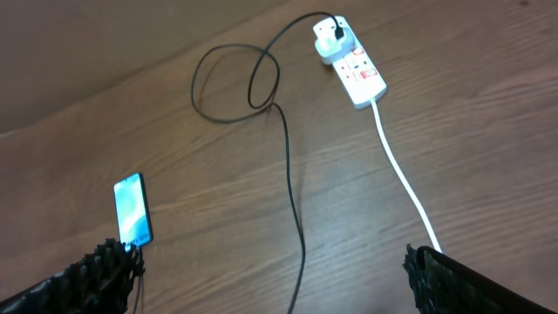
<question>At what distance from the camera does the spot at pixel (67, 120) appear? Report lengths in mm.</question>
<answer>767 mm from the camera.</answer>
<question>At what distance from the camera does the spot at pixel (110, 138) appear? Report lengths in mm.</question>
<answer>695 mm from the camera.</answer>
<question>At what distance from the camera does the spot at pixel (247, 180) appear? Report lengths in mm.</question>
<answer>543 mm from the camera.</answer>
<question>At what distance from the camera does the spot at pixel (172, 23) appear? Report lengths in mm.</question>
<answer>637 mm from the camera.</answer>
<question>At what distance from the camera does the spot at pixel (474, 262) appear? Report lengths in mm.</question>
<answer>394 mm from the camera.</answer>
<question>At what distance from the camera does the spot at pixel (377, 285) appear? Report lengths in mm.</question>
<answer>422 mm from the camera.</answer>
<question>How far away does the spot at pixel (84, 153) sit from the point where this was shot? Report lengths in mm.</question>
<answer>Maybe 706 mm.</answer>
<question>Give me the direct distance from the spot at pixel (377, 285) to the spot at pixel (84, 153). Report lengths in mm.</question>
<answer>About 724 mm.</answer>
